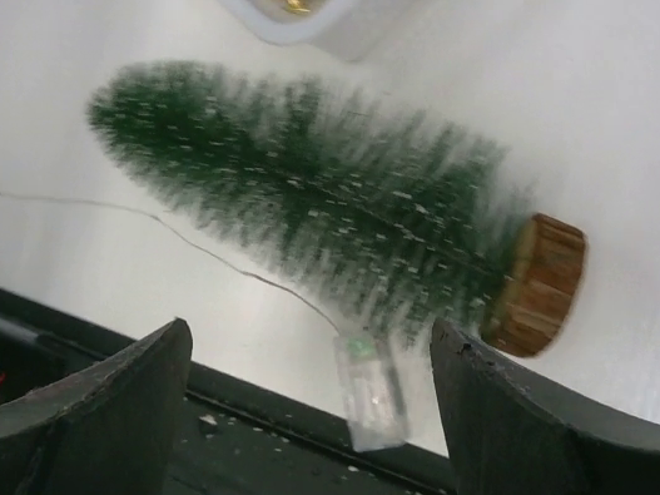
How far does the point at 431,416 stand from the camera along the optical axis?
31.9 centimetres

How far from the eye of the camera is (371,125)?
369 mm

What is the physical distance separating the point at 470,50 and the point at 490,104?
0.145ft

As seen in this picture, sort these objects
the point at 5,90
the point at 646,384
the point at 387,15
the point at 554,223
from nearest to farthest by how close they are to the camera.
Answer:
1. the point at 554,223
2. the point at 646,384
3. the point at 387,15
4. the point at 5,90

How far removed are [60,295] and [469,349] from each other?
1.463 feet

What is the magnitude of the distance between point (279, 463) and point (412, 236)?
0.193m

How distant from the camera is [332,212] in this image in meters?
0.297

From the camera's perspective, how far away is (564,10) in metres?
0.333

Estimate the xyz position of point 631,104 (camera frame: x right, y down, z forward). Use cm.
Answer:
(18.7, -8.9, 30.8)

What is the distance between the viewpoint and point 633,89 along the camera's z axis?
1.013 ft

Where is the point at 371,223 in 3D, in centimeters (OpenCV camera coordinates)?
(2.4, -1.4, 28.9)

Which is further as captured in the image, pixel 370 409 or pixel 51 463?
pixel 370 409

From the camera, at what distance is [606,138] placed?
31.0cm

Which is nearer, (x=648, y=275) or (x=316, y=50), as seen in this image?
(x=648, y=275)

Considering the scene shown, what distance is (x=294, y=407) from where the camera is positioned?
1.161 feet

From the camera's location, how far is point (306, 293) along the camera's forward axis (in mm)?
364

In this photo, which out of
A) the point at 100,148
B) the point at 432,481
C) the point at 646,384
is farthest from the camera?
the point at 100,148

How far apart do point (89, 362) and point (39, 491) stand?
409 millimetres

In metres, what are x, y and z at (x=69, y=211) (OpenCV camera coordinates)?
(-0.252, -0.035, 0.470)

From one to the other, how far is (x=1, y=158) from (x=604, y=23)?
567mm

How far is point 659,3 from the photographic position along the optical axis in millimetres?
312

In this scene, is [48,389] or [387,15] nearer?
[48,389]

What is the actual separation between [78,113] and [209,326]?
26.8 centimetres
